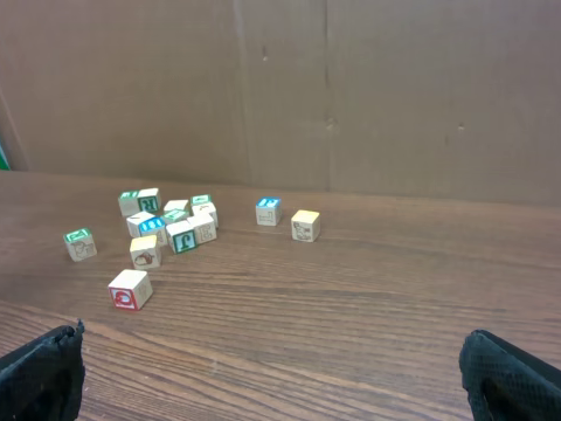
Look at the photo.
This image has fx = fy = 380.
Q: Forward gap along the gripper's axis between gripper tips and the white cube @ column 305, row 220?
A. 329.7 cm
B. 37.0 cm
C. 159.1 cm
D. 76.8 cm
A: B
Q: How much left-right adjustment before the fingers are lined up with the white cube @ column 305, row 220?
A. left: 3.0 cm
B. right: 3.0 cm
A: B
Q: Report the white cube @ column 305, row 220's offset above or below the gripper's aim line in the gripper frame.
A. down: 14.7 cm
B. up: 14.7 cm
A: A
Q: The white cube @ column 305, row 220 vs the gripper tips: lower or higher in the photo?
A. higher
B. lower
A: A
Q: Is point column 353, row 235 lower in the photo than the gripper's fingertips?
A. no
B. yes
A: A
